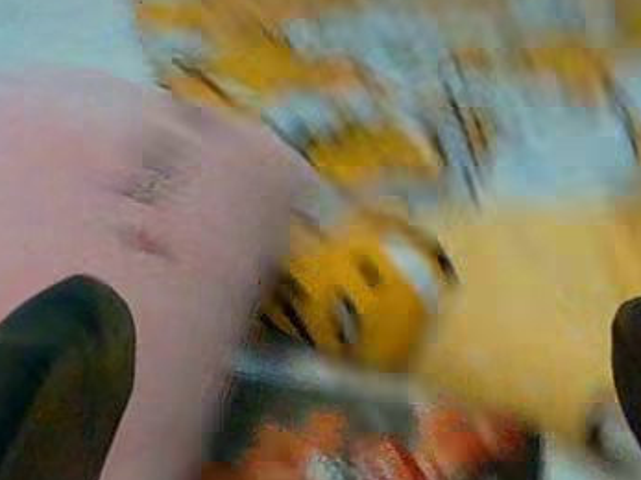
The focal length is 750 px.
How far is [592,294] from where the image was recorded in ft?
1.19

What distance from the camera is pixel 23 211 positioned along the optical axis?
8.69 inches

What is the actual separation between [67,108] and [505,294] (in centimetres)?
21.2

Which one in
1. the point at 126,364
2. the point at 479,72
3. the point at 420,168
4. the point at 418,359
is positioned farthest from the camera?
the point at 479,72

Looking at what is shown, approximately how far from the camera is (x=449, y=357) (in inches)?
13.30

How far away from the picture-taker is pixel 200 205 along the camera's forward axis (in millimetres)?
268

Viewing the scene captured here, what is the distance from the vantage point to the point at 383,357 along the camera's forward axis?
0.35 meters

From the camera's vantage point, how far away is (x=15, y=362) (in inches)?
2.90

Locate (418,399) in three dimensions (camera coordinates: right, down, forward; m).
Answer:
(0.043, 0.070, 0.327)

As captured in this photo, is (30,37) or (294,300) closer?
(294,300)

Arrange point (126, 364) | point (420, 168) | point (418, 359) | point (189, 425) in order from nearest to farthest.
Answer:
point (126, 364), point (189, 425), point (418, 359), point (420, 168)

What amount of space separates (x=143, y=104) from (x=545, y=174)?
1.138ft

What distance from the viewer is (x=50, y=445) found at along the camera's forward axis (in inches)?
2.83

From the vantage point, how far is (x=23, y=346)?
7.7 centimetres

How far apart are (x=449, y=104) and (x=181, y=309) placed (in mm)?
473

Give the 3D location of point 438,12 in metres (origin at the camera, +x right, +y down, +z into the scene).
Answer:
(0.144, -0.276, 0.911)

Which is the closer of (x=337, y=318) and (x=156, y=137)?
(x=156, y=137)

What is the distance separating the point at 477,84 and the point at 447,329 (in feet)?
1.39

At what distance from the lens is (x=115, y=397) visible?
0.10 metres

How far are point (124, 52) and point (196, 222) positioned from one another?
1.780ft

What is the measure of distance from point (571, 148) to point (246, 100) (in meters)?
0.27

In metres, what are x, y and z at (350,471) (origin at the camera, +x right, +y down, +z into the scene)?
(0.012, 0.092, 0.294)

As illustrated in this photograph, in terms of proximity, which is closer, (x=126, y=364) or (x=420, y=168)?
(x=126, y=364)
